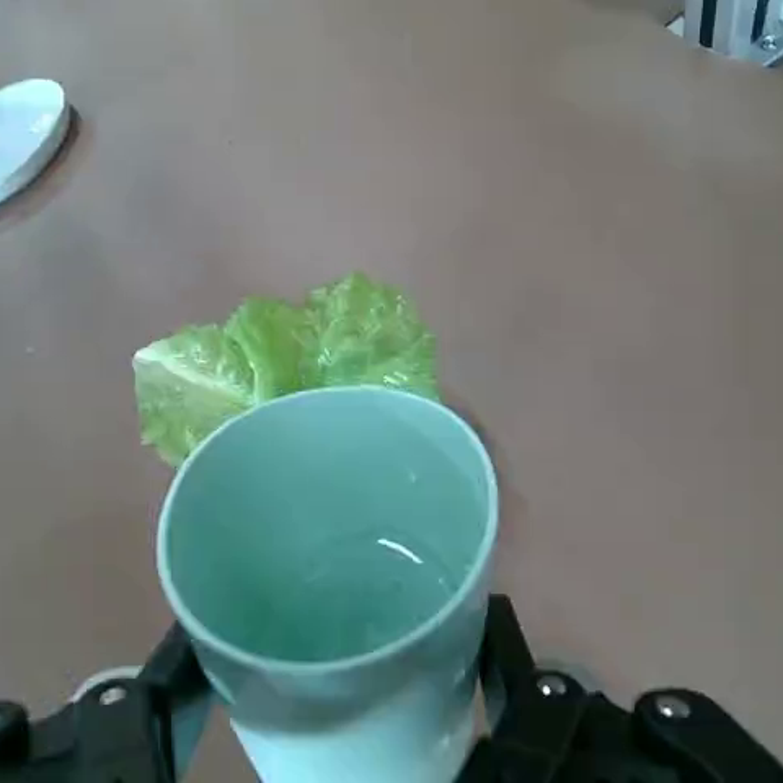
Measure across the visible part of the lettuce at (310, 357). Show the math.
Physical size ≈ 15.2 cm
Edge pixels: (136, 401), (427, 328)
Size in pixels = sqrt((427 - 136)^2 + (401 - 328)^2) = 300 px
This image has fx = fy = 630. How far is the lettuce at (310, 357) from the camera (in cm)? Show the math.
Distance from the camera = focal length * physical size / size in pixels = 630 * 15.2 / 300 = 31.9 cm
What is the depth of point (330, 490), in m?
0.163
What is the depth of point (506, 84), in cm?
43.7
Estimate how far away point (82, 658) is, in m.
0.326
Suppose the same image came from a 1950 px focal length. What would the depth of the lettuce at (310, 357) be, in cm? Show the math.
Distance from the camera = focal length * physical size / size in pixels = 1950 * 15.2 / 300 = 98.8 cm
